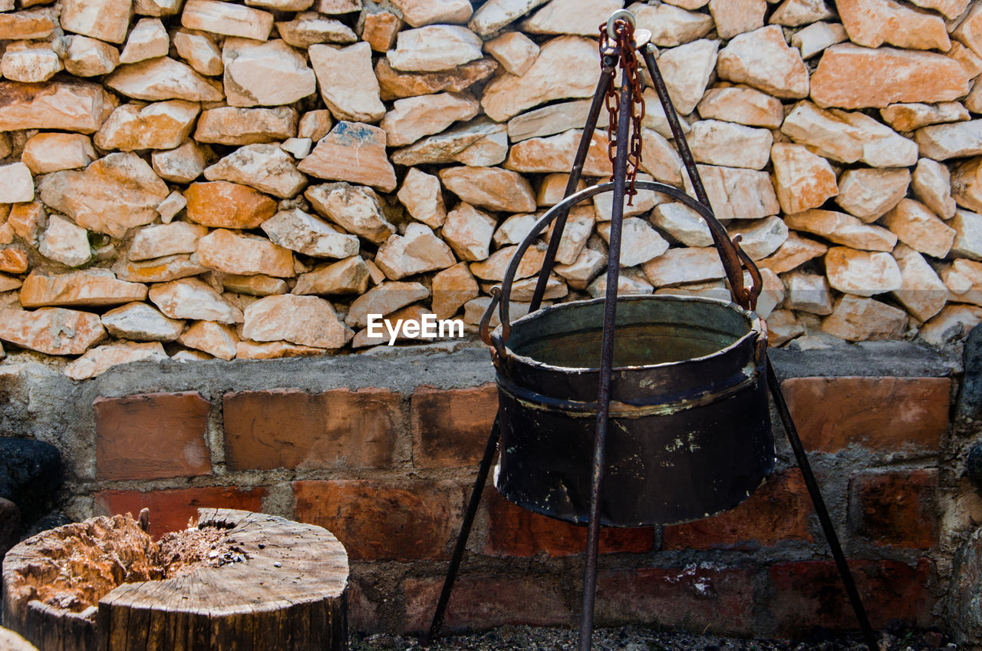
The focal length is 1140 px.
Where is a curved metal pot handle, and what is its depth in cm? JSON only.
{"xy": [706, 213], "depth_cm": 141.3}
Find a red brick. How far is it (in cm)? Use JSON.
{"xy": [311, 427], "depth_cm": 166.8}
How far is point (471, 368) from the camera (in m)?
1.690
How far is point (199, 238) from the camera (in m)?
1.659
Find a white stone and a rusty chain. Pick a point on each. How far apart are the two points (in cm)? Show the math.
White stone: pixel (848, 137), depth ≈ 163.3 cm
Rusty chain: pixel (635, 97), depth ≈ 139.9 cm
Gap across the image ≈ 33.6 cm
Depth gap = 163.3 - 139.9 = 23.4 cm
Total distance = √(gap across the image² + depth gap²) = √(33.6² + 23.4²) = 40.9 cm
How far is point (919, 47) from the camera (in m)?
1.616
